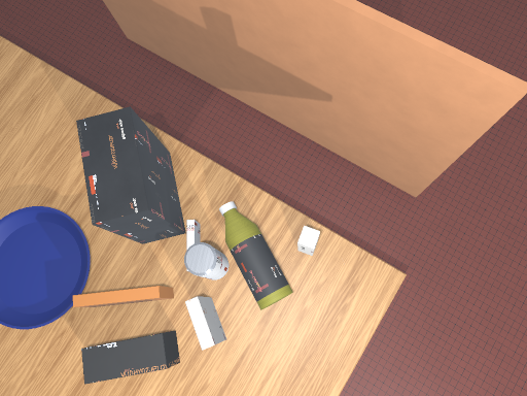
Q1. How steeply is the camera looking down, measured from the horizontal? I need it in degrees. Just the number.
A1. 76

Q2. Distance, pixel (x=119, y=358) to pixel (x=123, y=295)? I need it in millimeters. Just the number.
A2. 100

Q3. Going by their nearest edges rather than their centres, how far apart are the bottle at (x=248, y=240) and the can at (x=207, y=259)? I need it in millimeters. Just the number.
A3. 13

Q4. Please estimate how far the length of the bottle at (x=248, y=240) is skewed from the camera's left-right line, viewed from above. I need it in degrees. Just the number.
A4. 62

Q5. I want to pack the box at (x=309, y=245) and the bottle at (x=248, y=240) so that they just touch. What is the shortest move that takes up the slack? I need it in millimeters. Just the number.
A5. 44

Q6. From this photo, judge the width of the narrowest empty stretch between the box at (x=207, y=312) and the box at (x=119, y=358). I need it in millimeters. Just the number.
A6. 60

